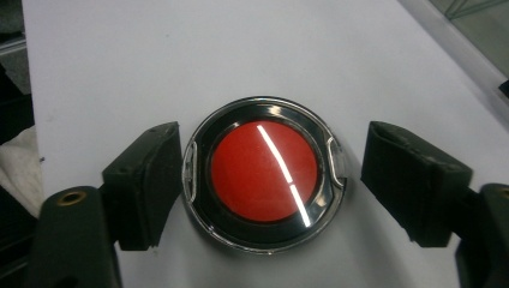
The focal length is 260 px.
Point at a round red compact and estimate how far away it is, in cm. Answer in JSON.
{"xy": [264, 178], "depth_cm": 9.8}
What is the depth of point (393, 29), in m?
0.137
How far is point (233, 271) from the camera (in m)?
0.092
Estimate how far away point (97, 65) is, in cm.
12.9
